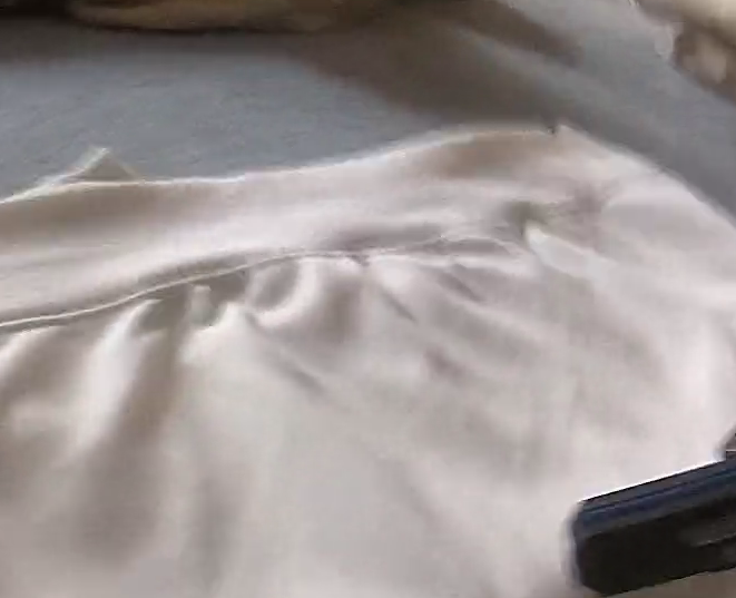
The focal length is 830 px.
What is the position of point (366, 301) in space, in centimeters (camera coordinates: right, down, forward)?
(0.0, 0.1, 29.1)

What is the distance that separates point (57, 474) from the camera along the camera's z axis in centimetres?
20.5

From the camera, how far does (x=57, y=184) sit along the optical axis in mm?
296

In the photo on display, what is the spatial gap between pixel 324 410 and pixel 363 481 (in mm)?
27

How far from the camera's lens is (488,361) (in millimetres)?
289

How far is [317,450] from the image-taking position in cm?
23.6

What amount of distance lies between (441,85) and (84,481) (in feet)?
1.241

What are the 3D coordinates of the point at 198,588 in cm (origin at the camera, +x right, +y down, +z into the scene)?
(-4.0, 7.0, 19.3)

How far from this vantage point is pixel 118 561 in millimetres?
191

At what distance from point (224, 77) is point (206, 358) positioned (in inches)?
9.26

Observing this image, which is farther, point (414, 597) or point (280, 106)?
point (280, 106)

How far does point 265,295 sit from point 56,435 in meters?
0.090

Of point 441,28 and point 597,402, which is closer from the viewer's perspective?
point 597,402

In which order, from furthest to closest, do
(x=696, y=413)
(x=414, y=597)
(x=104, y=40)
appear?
(x=104, y=40) → (x=696, y=413) → (x=414, y=597)

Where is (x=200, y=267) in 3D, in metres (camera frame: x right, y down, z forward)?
(-0.056, -0.011, 0.281)

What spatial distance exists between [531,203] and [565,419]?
0.451 ft

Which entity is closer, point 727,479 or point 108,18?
point 727,479

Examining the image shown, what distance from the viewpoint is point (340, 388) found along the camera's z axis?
257mm

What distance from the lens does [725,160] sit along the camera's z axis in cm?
58.0

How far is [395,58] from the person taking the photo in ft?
1.738

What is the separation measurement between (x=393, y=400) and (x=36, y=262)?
0.411 ft

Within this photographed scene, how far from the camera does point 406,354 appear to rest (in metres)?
0.278

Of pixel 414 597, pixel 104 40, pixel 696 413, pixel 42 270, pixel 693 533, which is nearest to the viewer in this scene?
pixel 693 533
